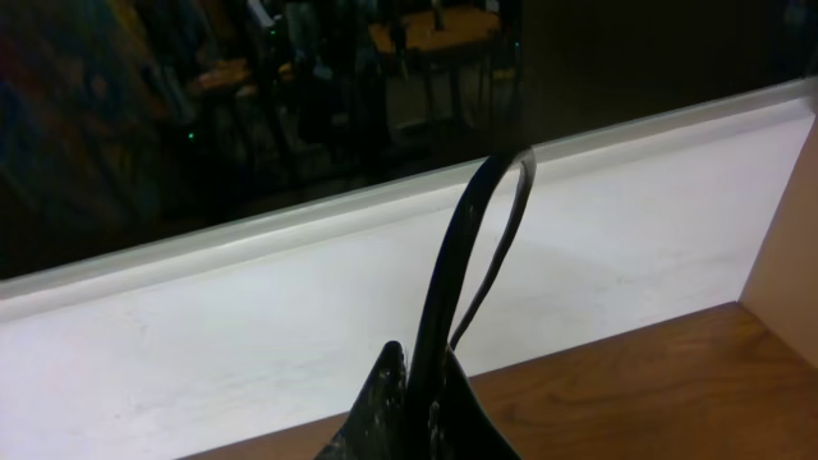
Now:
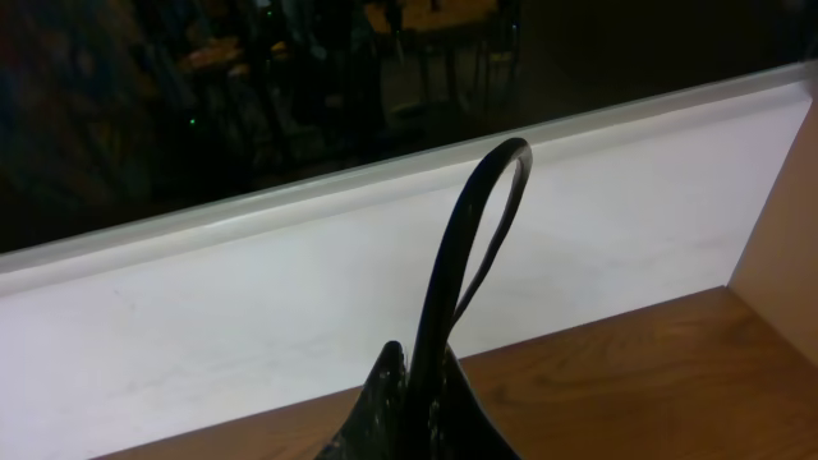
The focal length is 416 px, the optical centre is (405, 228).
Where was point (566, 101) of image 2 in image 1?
[571, 119]
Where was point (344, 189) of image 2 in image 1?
[351, 208]
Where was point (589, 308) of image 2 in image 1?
[598, 325]
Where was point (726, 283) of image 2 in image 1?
[737, 298]
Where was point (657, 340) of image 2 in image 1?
[668, 357]
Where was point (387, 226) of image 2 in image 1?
[395, 245]
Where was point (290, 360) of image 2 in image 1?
[298, 380]
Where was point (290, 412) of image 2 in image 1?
[297, 432]
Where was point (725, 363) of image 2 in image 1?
[739, 381]
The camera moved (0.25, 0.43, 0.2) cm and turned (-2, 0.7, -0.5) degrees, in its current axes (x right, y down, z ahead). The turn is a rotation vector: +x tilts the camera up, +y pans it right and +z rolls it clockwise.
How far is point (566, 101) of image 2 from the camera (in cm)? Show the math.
In image 1: (571, 119)
Lens distortion: small
Corrected for the turn = (571, 119) rotated by (2, -0.7, 0.5) degrees = (568, 105)
Parallax in y = 105 - 101 = 4 px, too small to triangulate
Depth ≈ 53.5 cm
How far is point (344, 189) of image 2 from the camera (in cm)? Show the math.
In image 1: (351, 208)
Lens distortion: small
Corrected for the turn = (351, 208) rotated by (2, -0.7, 0.5) degrees = (346, 193)
Parallax in y = 193 - 189 = 4 px, too small to triangulate
Depth ≈ 49.4 cm
